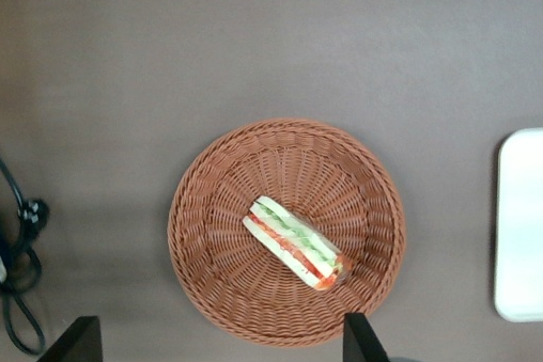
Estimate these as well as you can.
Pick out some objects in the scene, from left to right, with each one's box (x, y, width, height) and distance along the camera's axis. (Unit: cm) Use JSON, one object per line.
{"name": "brown wicker basket", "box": [168, 119, 237, 228], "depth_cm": 54.4}
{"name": "sandwich", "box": [243, 195, 109, 95], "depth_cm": 46.7}

